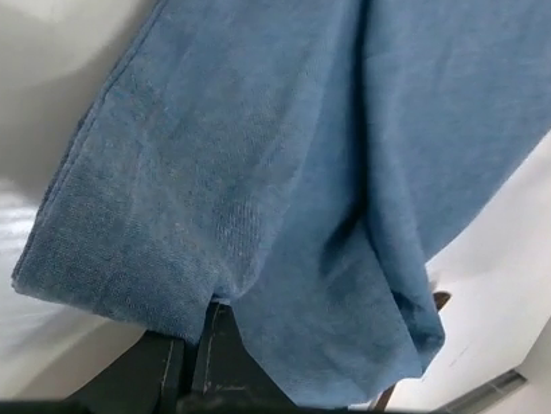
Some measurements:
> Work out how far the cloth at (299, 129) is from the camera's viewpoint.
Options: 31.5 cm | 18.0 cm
18.0 cm
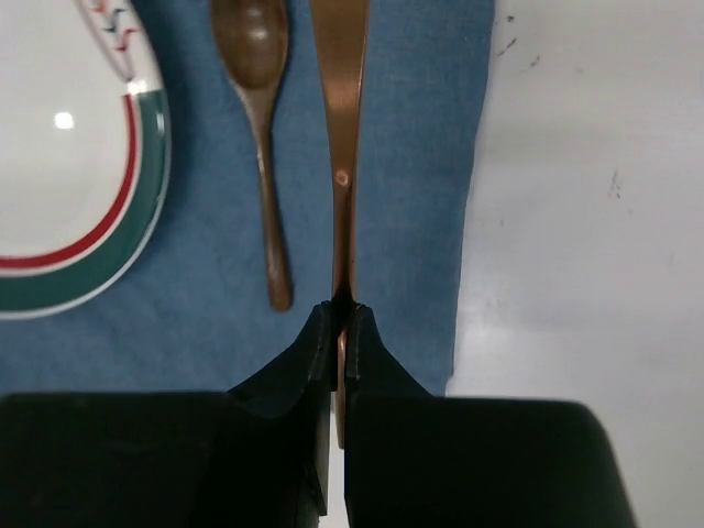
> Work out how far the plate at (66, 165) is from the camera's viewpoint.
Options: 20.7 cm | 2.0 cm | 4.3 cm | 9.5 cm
20.7 cm
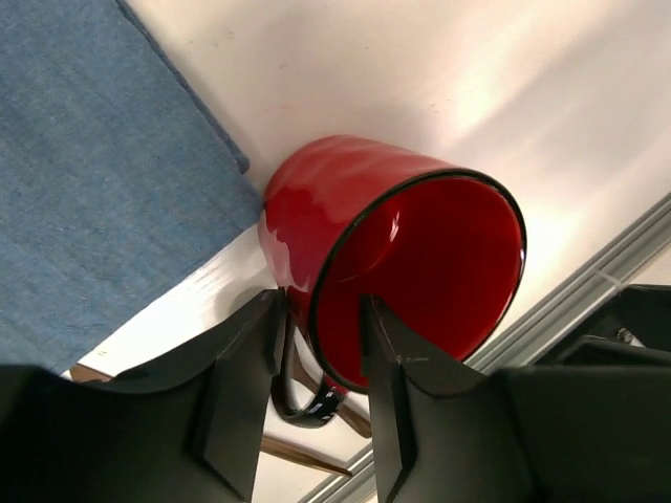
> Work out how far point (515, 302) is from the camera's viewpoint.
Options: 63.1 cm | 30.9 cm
30.9 cm
